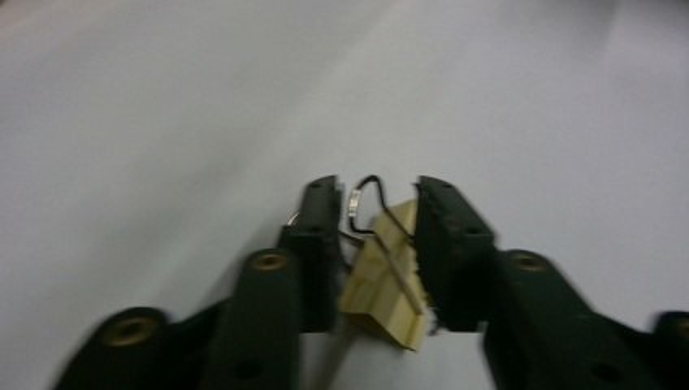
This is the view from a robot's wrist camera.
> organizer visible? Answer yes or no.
no
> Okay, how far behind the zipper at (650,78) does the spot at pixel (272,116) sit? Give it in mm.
I can't spot any zipper.
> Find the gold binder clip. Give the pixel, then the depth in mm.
(389,281), 114 millimetres
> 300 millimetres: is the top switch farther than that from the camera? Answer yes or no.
I don't see any top switch in this image.
